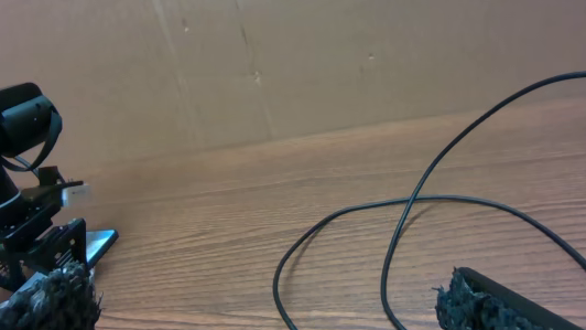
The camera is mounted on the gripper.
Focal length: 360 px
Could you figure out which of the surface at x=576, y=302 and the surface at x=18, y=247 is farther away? surface at x=18, y=247
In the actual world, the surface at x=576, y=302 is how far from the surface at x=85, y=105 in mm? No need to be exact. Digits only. 772
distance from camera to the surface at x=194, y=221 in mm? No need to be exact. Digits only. 475
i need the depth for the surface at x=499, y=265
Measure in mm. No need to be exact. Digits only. 313
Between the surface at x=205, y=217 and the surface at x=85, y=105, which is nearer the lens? surface at x=205, y=217
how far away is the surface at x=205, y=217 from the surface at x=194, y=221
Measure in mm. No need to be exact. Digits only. 15
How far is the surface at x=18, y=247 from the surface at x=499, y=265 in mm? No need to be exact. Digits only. 450
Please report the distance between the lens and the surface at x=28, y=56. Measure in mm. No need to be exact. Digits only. 650
